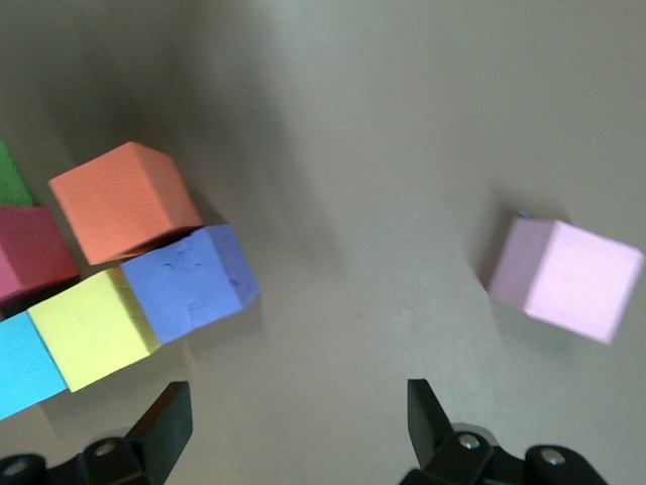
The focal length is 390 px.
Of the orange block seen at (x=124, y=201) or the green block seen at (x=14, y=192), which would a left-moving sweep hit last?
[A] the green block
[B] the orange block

A

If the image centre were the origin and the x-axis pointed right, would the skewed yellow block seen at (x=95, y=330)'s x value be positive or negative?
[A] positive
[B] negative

B

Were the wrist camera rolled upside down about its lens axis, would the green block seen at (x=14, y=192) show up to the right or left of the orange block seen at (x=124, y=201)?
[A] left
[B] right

B

